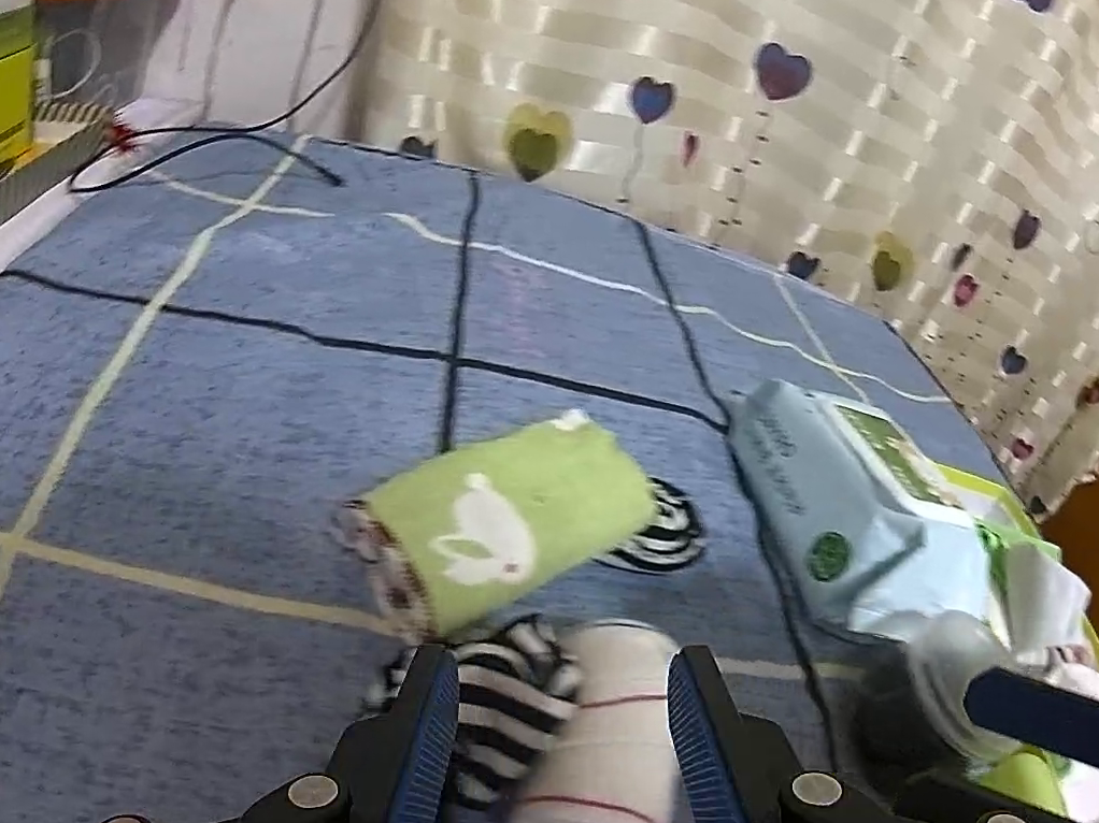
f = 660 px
How wide is the white rabbit, for grasping purposes in mm? Roughly is fine. -> Approximately 31 mm
If I'm looking through this camera, how far away is the rolled white sock at <602, 770> in mm? Roughly is fine. -> Approximately 167 mm
Quick one: the white rabbit or the black-and-white striped sock at <509, 708>, which is farther out from the camera? -> The white rabbit
